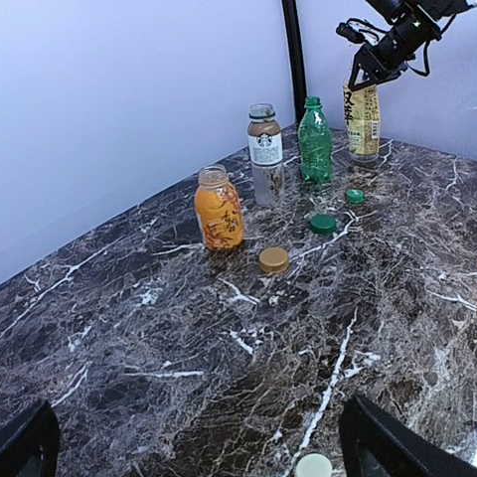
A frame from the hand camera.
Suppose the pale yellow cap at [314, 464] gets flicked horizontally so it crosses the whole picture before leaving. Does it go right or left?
left
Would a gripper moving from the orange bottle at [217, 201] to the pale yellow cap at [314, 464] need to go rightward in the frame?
yes
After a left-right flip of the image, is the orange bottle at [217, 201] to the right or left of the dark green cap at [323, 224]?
right
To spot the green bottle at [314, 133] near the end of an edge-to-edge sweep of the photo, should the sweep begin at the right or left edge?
left
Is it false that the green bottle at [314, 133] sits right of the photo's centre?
no
